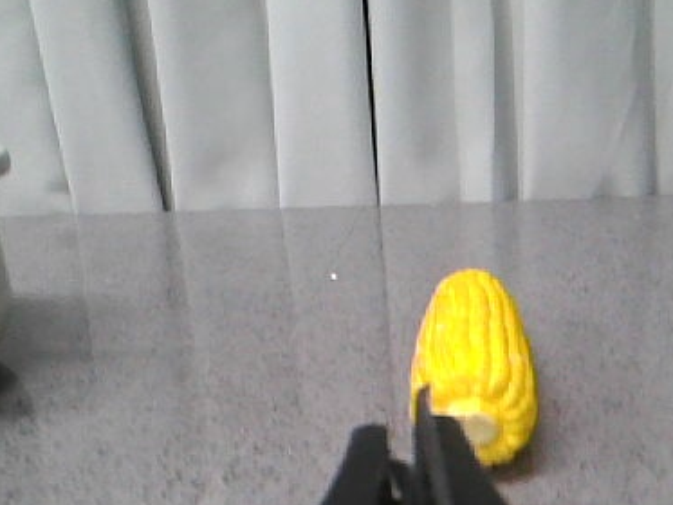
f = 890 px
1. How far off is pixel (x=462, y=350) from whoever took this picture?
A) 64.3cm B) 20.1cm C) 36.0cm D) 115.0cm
C)
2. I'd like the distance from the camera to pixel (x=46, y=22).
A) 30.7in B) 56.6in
A)
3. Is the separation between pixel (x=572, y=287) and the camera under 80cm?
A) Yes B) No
A)
